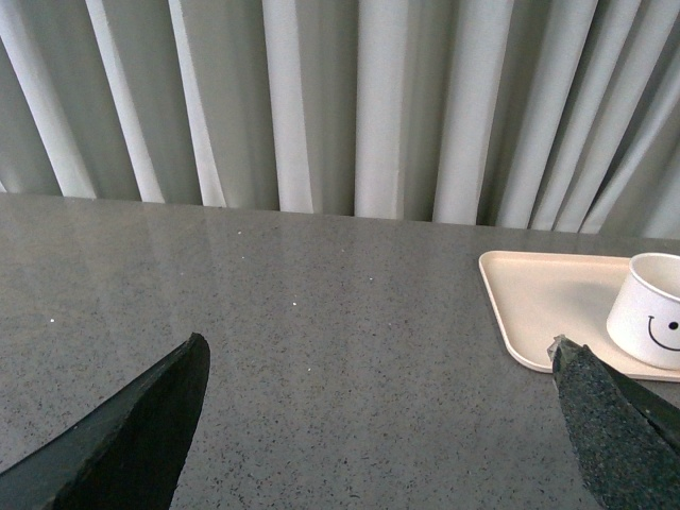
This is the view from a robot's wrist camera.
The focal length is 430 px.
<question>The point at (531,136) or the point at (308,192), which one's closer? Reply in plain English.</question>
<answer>The point at (531,136) sits closer.</answer>
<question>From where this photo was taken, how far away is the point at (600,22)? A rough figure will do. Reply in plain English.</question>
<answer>About 503 millimeters.</answer>
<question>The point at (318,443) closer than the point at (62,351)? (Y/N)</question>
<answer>Y.</answer>
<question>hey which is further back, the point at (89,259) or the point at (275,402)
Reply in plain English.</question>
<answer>Farther: the point at (89,259)</answer>
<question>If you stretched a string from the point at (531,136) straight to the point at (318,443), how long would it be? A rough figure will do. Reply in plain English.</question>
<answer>The distance is about 503 millimeters.</answer>
